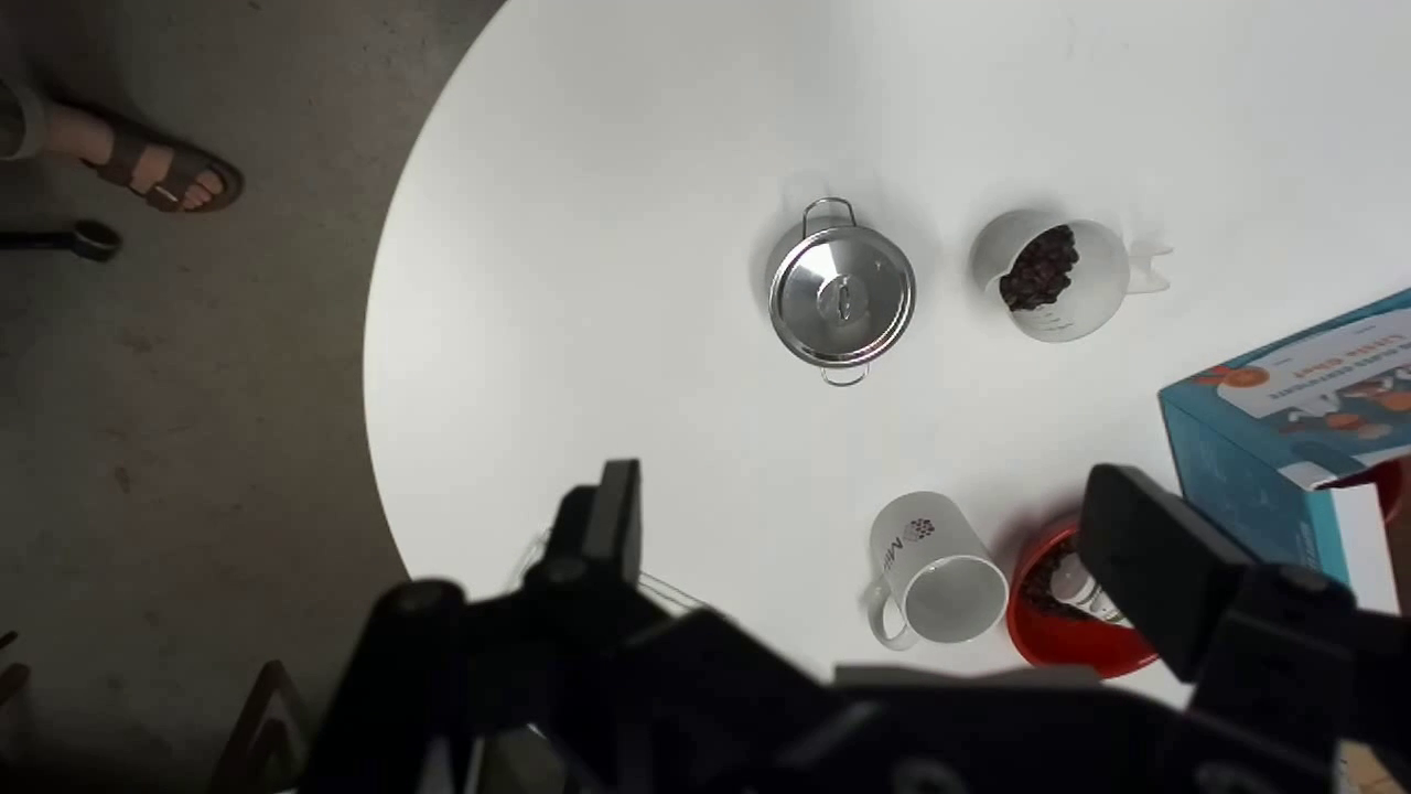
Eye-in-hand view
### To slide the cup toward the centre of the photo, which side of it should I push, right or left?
right

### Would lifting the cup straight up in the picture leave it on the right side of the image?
yes

